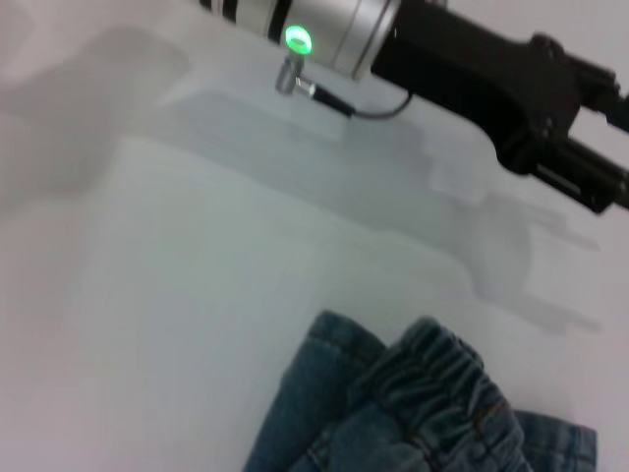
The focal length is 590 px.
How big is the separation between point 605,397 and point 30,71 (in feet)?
1.28

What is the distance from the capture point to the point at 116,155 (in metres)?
0.35

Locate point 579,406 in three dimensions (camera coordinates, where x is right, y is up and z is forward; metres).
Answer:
(0.145, -0.095, 0.338)

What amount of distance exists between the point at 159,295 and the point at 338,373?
0.10 metres

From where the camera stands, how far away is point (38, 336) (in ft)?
0.93

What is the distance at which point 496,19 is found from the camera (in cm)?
52.2

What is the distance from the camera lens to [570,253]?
1.306ft

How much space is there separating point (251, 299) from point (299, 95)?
160 mm

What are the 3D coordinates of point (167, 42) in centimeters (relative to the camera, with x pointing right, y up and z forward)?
(-10.4, 13.2, 40.5)

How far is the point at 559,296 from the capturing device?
1.234 feet

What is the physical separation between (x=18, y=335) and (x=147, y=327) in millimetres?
58

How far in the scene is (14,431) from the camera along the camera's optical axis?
0.26 metres

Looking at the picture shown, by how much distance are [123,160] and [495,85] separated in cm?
21.0

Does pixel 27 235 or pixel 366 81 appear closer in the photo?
pixel 27 235

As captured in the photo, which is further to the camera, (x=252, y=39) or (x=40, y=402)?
(x=252, y=39)

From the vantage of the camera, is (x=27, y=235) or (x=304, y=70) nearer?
(x=27, y=235)

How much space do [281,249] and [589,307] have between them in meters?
0.20

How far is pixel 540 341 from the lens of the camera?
0.35 metres

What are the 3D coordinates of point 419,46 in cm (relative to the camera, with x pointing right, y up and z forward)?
(4.4, 8.5, 26.8)

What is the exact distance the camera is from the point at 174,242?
328 millimetres

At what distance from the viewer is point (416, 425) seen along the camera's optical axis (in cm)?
26.6
